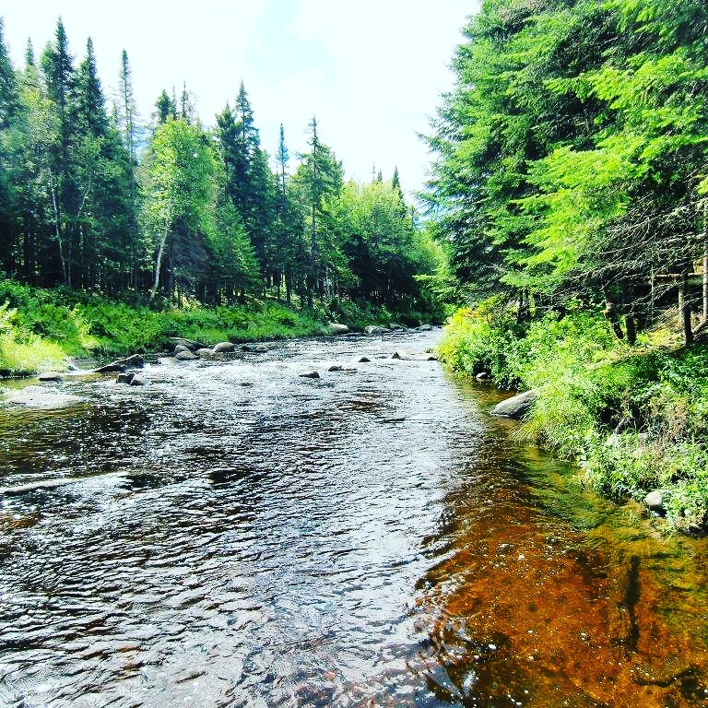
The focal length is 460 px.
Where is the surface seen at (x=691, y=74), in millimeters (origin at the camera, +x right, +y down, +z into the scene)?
(4472, -3703, 6043)

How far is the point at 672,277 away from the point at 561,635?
897cm

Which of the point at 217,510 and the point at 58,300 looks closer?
the point at 217,510

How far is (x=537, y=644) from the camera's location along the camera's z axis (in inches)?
156

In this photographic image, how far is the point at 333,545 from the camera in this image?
5.84 metres

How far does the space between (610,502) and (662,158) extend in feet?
17.7

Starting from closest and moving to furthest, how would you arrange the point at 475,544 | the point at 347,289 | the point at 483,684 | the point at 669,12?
1. the point at 483,684
2. the point at 475,544
3. the point at 669,12
4. the point at 347,289

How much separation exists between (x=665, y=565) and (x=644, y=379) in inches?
140

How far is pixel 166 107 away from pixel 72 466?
61.5m

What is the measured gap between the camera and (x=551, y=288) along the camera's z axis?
475 inches

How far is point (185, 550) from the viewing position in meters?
5.62

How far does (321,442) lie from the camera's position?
10172 millimetres

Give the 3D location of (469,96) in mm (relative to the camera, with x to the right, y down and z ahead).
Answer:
(4636, -10325, 18297)

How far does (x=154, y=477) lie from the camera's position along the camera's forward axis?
810cm

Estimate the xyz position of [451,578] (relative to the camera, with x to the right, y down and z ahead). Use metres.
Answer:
(1.08, 2.48, 5.05)

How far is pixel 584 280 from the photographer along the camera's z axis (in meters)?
9.65

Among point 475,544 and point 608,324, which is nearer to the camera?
point 475,544

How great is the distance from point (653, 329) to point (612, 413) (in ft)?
17.1

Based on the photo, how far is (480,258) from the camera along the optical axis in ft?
65.3

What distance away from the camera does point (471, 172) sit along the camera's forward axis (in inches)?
755

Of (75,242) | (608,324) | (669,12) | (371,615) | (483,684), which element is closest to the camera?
(483,684)

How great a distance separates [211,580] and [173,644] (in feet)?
3.15

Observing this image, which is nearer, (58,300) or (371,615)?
(371,615)
